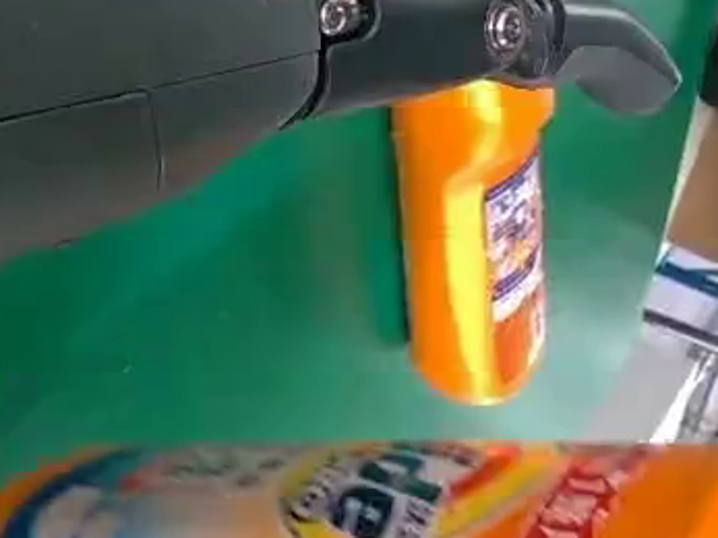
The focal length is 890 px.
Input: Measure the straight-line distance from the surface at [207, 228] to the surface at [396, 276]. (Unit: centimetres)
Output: about 18.8 centimetres
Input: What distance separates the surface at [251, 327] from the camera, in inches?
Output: about 16.9 inches
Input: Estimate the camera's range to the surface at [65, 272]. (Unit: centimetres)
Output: about 32.0 centimetres
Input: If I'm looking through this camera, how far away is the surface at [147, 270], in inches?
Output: about 13.9 inches
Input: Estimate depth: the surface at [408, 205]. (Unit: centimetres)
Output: about 47.1 centimetres
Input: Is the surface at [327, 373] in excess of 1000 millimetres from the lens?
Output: no
